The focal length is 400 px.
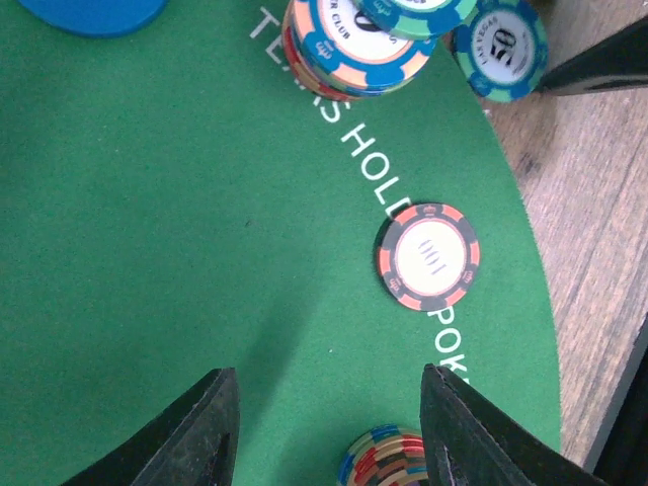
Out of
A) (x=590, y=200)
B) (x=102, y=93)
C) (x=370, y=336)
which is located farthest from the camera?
(x=590, y=200)

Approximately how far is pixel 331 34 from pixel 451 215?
0.08 metres

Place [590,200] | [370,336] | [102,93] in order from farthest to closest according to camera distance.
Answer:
[590,200]
[370,336]
[102,93]

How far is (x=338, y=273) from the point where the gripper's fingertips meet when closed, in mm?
52

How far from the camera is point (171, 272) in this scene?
127mm

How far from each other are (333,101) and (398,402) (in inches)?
4.40

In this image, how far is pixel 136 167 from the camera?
0.12 meters

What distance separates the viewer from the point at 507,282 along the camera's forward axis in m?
0.16

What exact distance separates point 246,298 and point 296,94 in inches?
2.77

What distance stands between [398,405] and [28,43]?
168 mm

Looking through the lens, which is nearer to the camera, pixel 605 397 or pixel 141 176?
pixel 141 176

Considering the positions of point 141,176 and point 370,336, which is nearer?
point 141,176

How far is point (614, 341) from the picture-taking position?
0.17 m

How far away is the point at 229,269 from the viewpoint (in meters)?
0.13

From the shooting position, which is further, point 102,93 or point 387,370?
point 387,370

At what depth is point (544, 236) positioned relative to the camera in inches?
6.39

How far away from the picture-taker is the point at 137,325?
4.95 inches

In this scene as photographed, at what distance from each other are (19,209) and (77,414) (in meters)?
0.07

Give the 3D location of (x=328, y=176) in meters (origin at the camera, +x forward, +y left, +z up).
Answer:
(0.137, 0.000, 0.024)

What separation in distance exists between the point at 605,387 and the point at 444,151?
129mm

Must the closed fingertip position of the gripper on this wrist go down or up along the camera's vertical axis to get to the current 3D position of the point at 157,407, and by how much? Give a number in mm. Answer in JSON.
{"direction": "down", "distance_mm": 18}

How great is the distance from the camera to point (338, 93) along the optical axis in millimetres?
124

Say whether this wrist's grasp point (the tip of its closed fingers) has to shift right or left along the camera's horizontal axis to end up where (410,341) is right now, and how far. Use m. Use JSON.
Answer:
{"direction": "right", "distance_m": 0.030}

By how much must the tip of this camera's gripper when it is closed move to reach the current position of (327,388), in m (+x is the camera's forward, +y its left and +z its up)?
(0.046, 0.001, -0.016)

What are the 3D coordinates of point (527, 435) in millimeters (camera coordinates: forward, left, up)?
(62, -31, -30)

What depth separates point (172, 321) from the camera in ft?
0.42

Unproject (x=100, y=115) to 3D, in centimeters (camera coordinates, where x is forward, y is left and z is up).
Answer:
(12.0, 7.0, 4.0)
